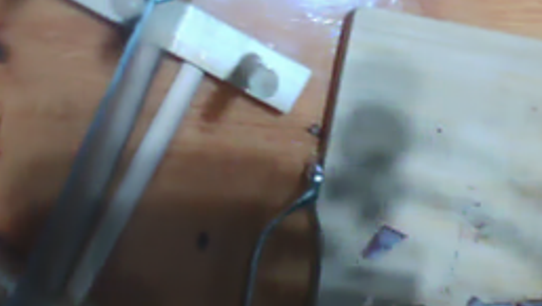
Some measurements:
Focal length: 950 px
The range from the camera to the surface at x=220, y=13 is 15 inches.
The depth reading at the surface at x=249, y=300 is 15 inches.
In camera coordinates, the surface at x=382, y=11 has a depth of 14 inches.
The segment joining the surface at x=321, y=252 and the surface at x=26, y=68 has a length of 5 inches.
